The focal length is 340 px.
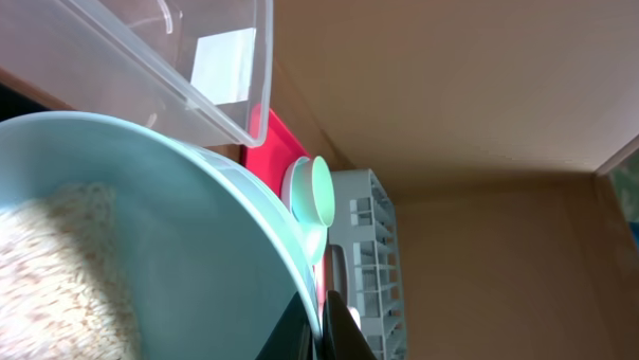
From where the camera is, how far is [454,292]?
40.79 inches

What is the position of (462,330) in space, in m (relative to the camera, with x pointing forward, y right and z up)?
(0.990, 0.419, -0.441)

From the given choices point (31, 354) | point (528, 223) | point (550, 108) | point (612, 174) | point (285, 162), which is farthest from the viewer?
point (528, 223)

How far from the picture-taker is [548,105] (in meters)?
0.68

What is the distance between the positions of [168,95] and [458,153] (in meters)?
0.80

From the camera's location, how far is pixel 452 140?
820mm

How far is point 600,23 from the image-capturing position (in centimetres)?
49.9

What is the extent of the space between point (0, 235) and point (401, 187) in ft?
3.42

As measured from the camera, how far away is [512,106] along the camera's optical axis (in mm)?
694

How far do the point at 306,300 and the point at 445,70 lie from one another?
623mm

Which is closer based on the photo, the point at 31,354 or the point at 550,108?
the point at 31,354

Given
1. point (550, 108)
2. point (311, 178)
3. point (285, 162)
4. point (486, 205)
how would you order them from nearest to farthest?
point (311, 178)
point (285, 162)
point (550, 108)
point (486, 205)

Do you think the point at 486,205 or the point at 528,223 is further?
the point at 486,205

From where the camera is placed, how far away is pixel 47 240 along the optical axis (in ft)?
0.38

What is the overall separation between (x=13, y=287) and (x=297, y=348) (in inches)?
4.06

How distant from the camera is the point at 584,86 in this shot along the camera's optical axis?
2.055 ft

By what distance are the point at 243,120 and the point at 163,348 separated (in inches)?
7.16

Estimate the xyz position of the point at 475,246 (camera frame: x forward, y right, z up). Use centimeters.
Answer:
(104.7, 47.9, -20.3)

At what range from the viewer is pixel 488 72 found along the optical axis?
2.013 feet

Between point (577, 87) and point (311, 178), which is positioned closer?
point (311, 178)

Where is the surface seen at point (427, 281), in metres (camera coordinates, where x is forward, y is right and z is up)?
(1.083, 0.344, -0.321)

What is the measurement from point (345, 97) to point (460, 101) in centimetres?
23.2

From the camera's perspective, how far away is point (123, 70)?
181mm
